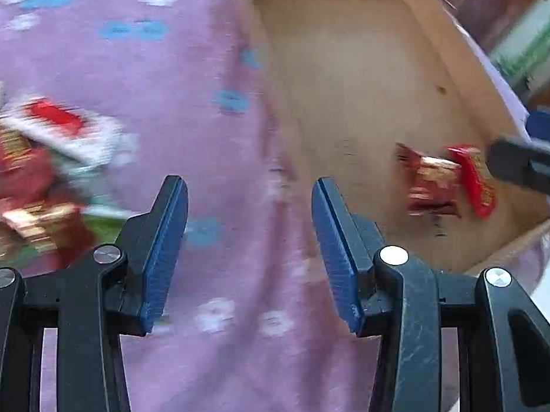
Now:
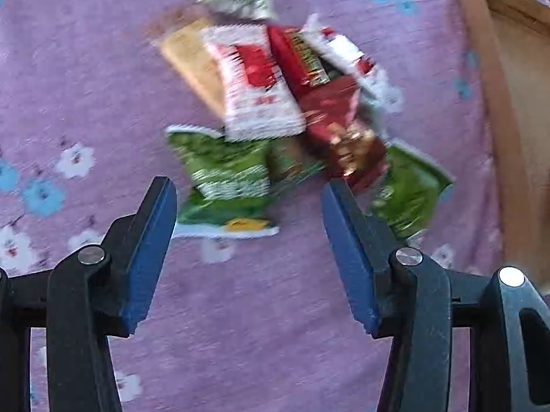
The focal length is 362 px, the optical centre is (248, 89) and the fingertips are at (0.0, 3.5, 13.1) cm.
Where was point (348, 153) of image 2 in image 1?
[42, 232]
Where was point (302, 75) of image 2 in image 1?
out of view
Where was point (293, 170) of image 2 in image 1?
[6, 257]
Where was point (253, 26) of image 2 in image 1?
out of view
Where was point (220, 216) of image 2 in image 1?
out of view
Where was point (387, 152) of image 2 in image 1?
[86, 223]
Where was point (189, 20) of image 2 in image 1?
out of view
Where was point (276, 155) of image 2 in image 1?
out of view
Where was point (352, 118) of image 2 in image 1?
[39, 197]
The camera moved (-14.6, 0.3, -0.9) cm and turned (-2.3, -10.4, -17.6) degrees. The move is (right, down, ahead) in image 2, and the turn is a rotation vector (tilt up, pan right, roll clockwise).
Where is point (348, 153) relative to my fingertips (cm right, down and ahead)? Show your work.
In image 1: (42, 232)
Lens distortion: too large to triangulate
Estimated depth ≈ 18.1 cm
Right of the camera ≈ 5.2 cm
Down from the camera ≈ 3.3 cm
From the fingertips = (right, down, depth) − fingertips = (5.2, 3.3, 18.1) − (0.0, 3.5, 13.1) = (5.2, -0.2, 5.0) cm
Would the fingertips close on that exact spot? no
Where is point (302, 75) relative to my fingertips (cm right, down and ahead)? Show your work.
In image 1: out of view, so can't triangulate
Estimated depth ≈ 21.0 cm
Right of the camera = (x − centre x) × depth / focal length = (302 − 248) × 21.0 / 362 = 3.1 cm
Down from the camera = (y − centre y) × depth / focal length = (75 − 89) × 21.0 / 362 = -0.8 cm
From the fingertips = (right, down, depth) − fingertips = (3.1, -0.8, 21.0) − (0.0, 3.5, 13.1) = (3.1, -4.3, 7.9) cm
Would the fingertips close on that exact spot? no
